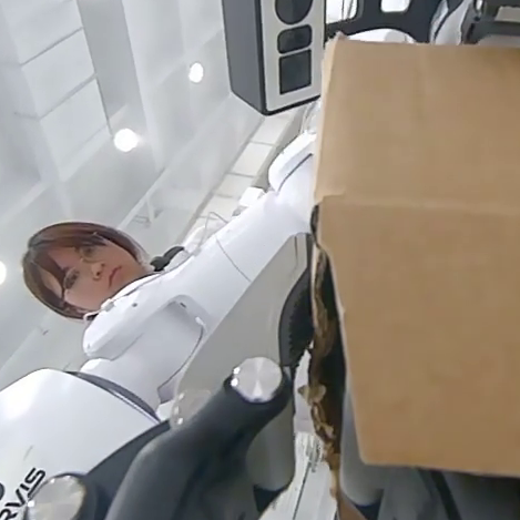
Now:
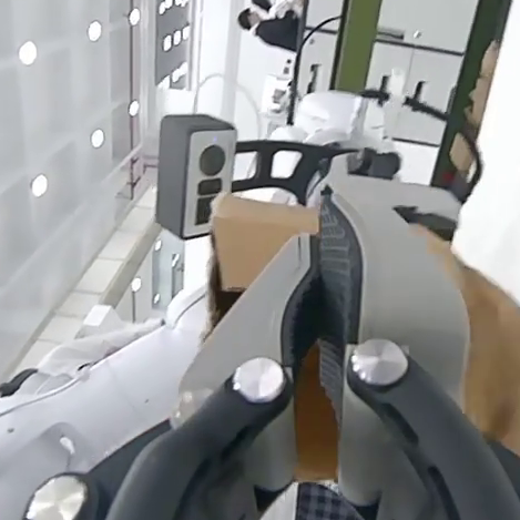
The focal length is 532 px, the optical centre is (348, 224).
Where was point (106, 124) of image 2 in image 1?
hidden
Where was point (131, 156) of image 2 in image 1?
hidden
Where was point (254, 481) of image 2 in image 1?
on the gripper
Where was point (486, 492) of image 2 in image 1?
on the gripper
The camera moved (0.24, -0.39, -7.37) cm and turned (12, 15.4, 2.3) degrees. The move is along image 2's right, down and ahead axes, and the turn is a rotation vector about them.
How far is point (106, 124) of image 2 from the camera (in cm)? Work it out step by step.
Same point in image 1: hidden, so can't triangulate
Depth by eye: about 647.5 cm
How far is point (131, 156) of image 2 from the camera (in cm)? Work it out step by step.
Same point in image 1: hidden, so can't triangulate
Depth by eye: about 694.2 cm
